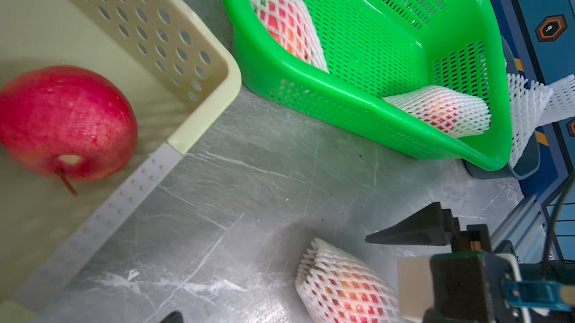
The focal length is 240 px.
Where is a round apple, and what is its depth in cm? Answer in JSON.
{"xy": [64, 121], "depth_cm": 12.2}
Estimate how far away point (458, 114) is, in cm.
30.1
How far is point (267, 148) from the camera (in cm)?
24.3
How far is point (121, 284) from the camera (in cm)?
17.0
